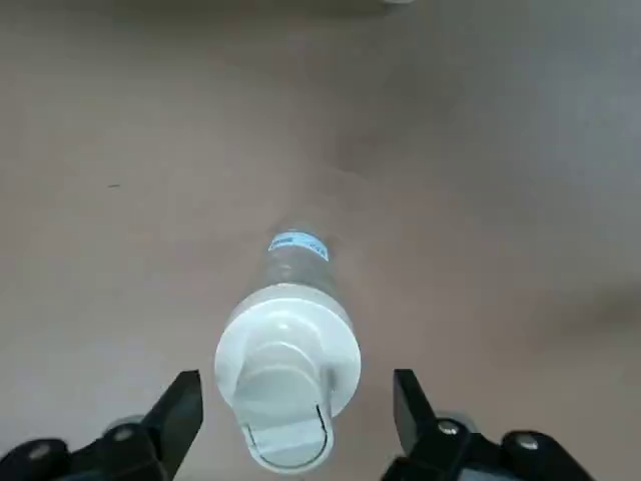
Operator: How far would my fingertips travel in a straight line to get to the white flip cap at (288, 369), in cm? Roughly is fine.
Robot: 4
